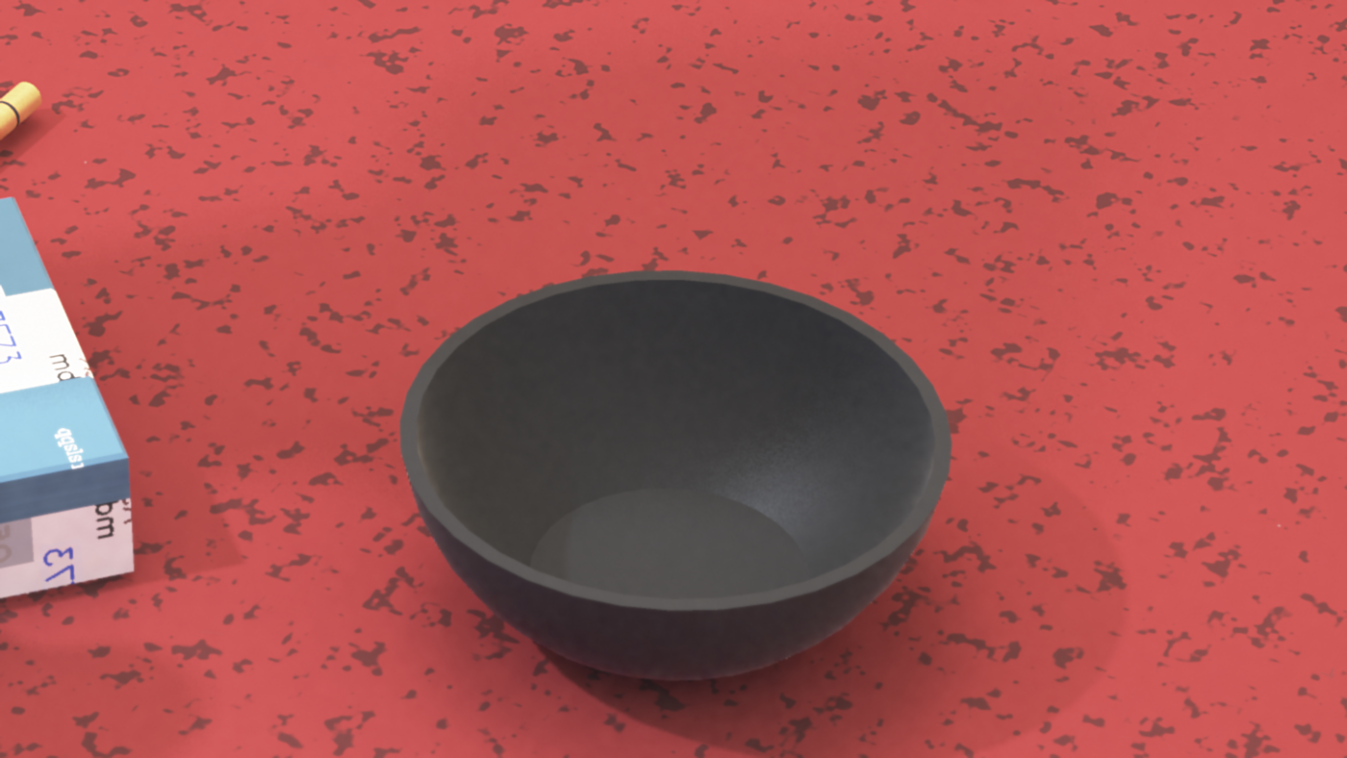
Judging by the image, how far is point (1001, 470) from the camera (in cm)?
88.1

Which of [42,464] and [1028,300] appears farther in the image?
[1028,300]

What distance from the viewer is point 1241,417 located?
89.7cm

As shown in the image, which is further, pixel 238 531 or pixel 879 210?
pixel 879 210

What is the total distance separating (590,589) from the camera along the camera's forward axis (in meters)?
0.79

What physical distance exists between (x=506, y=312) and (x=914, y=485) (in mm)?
83

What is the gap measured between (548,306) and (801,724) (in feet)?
0.31

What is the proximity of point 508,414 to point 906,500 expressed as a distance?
77 millimetres

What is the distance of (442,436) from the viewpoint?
2.757 feet

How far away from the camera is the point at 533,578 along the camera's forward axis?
2.601ft

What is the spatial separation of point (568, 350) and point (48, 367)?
9.6cm

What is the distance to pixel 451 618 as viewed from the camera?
2.761 ft

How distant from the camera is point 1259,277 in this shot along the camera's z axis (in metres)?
0.94

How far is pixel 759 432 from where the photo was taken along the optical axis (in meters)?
0.87

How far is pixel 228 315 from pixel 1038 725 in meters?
0.19

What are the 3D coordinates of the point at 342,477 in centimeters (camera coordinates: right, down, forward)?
(-6.2, 1.9, 87.3)

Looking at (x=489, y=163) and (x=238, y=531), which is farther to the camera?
(x=489, y=163)

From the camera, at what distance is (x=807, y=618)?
2.618ft

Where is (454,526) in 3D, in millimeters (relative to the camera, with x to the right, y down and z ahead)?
(-38, 26, 803)

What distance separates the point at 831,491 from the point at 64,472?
0.462 ft

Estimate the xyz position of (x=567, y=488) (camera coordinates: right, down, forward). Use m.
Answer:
(-0.020, 0.020, 0.862)
